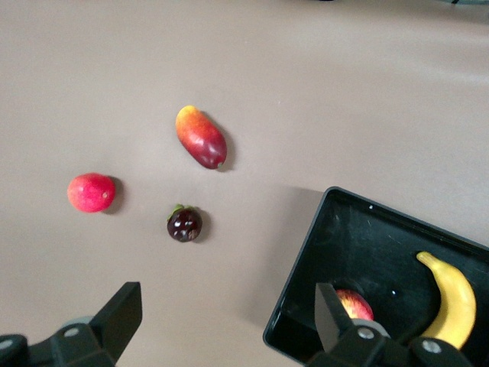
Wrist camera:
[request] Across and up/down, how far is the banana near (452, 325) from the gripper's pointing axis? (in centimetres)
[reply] 30 centimetres to the right, 15 centimetres down.
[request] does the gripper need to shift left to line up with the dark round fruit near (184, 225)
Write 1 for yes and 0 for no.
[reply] 1
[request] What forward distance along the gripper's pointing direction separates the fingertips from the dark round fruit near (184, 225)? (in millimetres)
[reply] 330 millimetres.
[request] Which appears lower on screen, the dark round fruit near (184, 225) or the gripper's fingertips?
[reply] The gripper's fingertips.
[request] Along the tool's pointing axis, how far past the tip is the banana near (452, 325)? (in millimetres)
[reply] 235 millimetres.
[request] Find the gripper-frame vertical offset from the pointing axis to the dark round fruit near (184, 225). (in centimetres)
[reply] 3 centimetres down.
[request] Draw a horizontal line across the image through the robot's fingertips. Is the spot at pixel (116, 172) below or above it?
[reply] Above.
